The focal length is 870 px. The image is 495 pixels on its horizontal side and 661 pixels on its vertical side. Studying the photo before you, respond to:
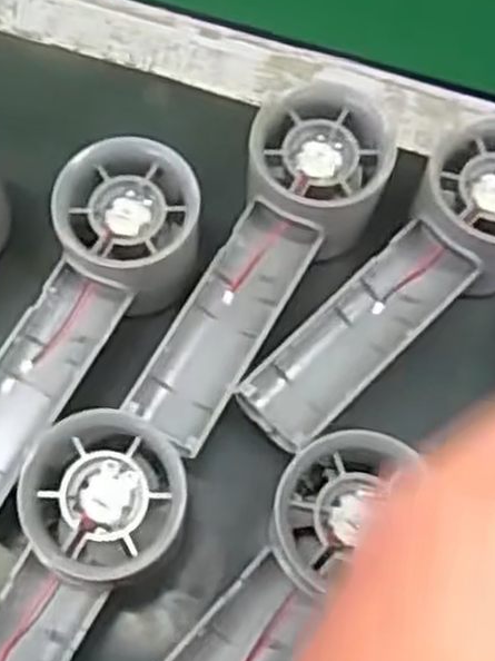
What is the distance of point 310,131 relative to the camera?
1.188 feet

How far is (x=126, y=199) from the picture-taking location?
1.144 ft

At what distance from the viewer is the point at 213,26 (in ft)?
1.43

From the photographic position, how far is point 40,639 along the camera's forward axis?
1.009 ft

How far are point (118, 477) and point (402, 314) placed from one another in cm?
13.6

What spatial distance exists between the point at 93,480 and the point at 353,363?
0.11 meters

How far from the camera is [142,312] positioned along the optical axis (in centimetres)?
35.5

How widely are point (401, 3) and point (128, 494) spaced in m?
0.79

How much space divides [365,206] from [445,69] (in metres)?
0.64

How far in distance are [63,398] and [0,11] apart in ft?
0.72

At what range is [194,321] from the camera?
1.154 feet

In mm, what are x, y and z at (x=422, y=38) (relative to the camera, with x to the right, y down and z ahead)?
(187, -318, 956)

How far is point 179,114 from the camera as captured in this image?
1.367ft

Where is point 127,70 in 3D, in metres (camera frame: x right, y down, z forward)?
(-0.060, -0.129, 0.423)

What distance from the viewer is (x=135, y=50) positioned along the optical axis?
1.396ft

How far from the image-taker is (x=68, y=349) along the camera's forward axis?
0.35m

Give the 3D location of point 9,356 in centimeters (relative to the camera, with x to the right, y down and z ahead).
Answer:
(-9.5, 1.0, 34.1)
